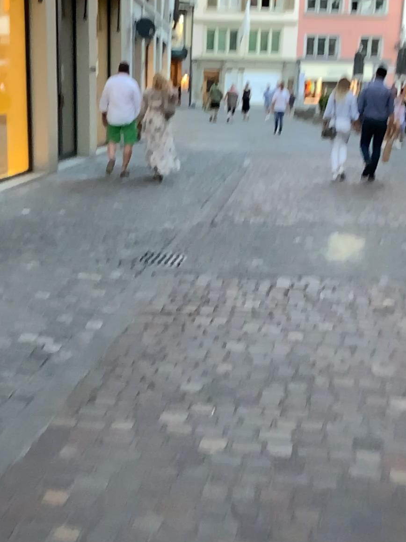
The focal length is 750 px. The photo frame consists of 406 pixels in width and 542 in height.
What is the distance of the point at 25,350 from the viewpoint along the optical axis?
388 cm

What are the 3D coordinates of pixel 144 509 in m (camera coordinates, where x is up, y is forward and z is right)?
(-0.75, 2.37, -0.18)

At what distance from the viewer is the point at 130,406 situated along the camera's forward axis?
316 cm

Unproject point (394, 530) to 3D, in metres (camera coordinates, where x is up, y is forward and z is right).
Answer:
(-0.79, 2.32, 0.58)

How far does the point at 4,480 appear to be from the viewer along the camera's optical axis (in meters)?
2.54

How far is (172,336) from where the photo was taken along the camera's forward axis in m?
4.09

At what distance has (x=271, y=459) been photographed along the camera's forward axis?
2.73m

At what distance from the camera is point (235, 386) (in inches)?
133

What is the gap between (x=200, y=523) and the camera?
90.5 inches

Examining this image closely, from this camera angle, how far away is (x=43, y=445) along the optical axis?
9.18 ft

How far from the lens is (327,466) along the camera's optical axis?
2.71m
